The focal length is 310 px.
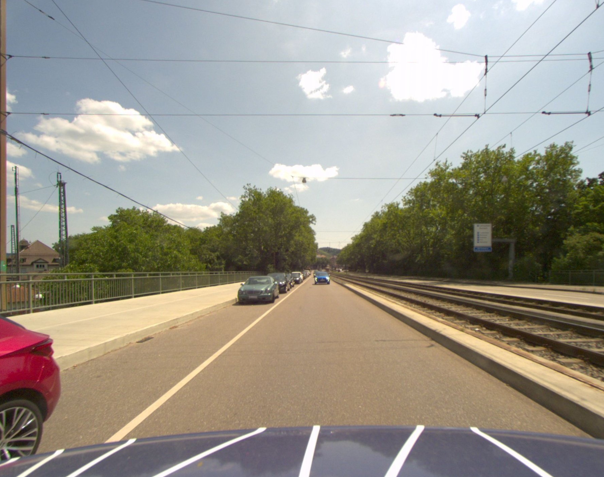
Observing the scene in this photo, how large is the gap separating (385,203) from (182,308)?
54.1 metres

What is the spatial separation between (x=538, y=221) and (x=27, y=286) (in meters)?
39.9

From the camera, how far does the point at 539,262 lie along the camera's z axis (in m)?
33.7

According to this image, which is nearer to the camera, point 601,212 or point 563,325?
point 563,325

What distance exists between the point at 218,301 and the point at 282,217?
40.9 m

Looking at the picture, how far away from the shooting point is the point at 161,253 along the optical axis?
25734mm

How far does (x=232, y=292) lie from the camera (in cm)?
2086

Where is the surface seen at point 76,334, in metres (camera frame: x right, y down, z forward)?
(-5.30, 2.29, 7.29)

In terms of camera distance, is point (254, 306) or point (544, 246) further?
point (544, 246)

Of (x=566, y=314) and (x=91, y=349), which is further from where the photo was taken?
(x=566, y=314)

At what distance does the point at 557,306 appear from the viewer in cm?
1004

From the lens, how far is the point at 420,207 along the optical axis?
5188 cm

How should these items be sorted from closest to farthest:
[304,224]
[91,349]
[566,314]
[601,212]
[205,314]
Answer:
[91,349]
[566,314]
[205,314]
[601,212]
[304,224]

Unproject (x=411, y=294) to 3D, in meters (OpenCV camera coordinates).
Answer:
(6.09, 3.13, 16.45)

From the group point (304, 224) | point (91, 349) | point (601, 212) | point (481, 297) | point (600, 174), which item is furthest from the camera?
point (304, 224)

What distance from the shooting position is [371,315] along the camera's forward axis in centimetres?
1051

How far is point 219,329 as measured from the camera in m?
8.89

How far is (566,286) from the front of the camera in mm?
22080

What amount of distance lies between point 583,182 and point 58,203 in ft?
181

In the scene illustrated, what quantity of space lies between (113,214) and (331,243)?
46.2 m

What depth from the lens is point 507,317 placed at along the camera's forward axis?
8.04 meters

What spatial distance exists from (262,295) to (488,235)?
2868 centimetres

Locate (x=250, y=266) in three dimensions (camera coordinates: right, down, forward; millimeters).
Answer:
(-7663, 4352, 46678)
